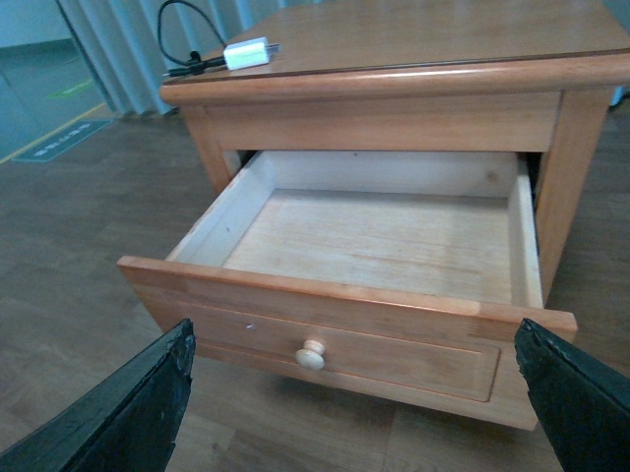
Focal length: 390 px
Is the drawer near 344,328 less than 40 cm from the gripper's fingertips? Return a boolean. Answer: true
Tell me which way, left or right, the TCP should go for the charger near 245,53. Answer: left
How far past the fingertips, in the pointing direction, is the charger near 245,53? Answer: about 0.417 m
